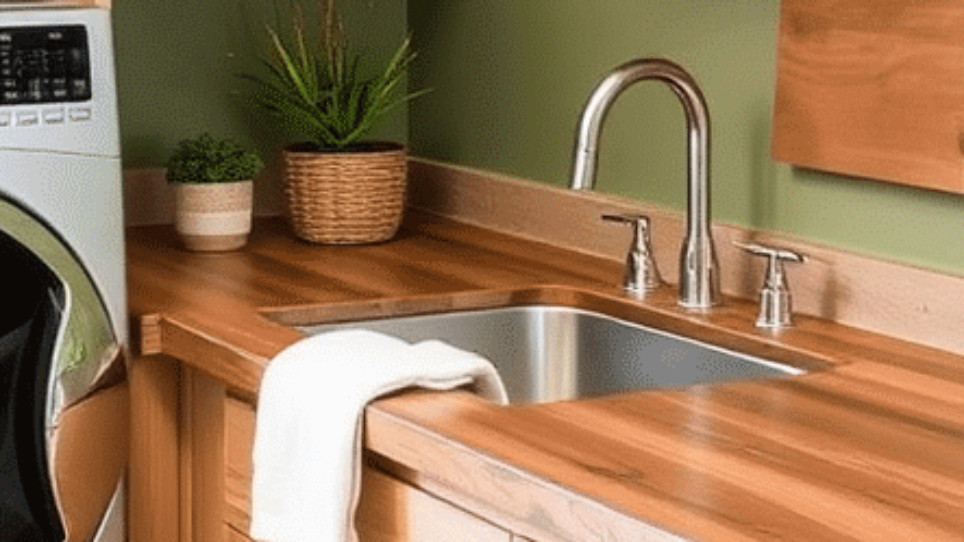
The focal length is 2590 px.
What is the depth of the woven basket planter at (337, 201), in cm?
339.6
